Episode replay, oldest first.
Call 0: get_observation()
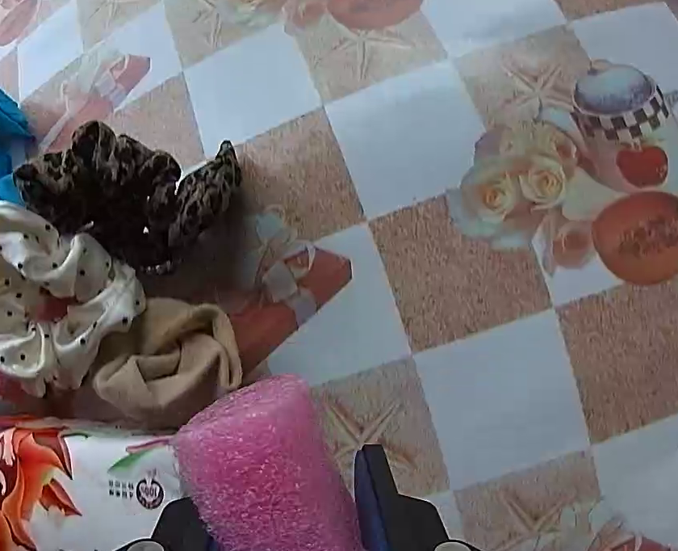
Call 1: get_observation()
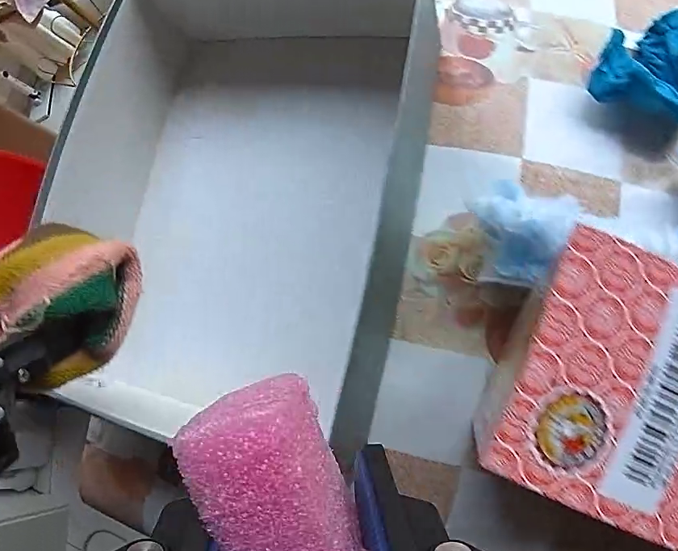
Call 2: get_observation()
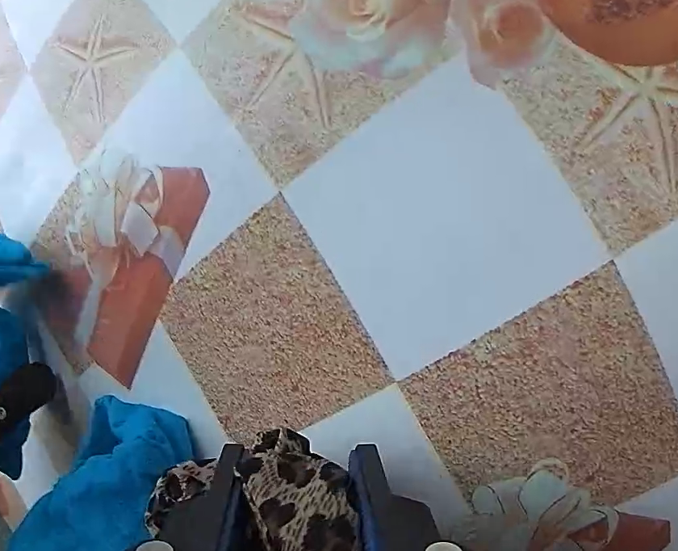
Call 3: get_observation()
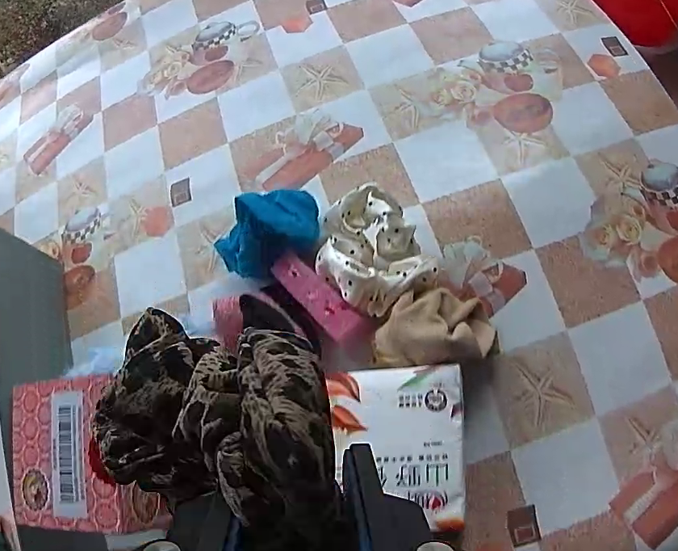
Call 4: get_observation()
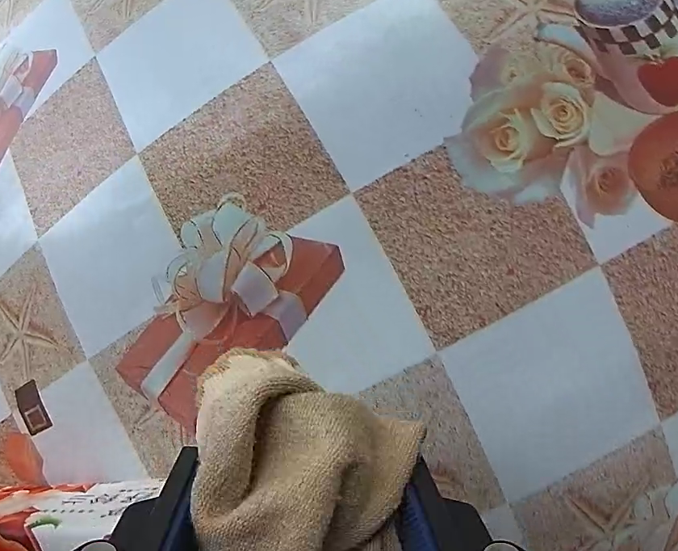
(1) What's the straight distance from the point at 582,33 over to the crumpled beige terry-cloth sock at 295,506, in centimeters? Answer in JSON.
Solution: {"value_cm": 18.3}
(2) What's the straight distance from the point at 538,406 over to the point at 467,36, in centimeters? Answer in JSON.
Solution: {"value_cm": 13.6}
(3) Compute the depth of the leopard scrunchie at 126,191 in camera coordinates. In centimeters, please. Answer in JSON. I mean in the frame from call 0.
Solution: {"value_cm": 19.4}
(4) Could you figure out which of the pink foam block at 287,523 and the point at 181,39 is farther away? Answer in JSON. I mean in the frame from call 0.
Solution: {"value": "point at 181,39"}
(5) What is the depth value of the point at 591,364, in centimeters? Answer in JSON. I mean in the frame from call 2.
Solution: {"value_cm": 11.3}
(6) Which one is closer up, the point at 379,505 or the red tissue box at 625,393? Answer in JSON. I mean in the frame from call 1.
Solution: {"value": "point at 379,505"}
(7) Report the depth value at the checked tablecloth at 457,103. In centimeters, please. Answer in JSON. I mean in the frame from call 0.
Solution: {"value_cm": 21.9}
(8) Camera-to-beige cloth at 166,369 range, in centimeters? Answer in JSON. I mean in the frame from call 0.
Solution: {"value_cm": 19.1}
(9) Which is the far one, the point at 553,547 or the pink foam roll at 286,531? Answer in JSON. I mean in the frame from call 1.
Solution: {"value": "point at 553,547"}
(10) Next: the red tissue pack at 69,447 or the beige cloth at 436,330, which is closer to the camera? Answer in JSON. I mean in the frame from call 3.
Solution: {"value": "red tissue pack"}
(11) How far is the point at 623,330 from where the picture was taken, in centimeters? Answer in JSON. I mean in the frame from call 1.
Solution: {"value_cm": 12.5}
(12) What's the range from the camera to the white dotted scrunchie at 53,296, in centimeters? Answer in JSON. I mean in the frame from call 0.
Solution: {"value_cm": 18.5}
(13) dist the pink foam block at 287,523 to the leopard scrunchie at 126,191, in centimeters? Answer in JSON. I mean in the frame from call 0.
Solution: {"value_cm": 16.2}
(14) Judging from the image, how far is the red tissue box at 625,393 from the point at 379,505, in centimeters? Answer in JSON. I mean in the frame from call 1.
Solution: {"value_cm": 8.0}
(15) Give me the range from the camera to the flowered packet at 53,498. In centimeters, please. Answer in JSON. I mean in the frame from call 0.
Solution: {"value_cm": 18.1}
